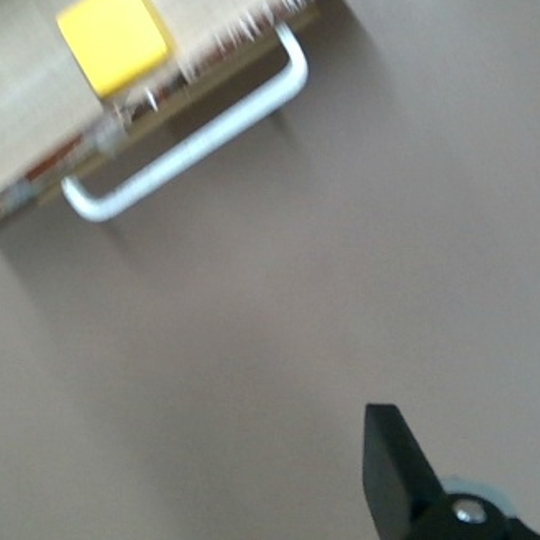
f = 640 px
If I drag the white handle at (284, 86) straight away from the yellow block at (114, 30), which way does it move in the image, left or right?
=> Right
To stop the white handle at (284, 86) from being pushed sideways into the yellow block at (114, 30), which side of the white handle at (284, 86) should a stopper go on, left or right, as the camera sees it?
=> Left
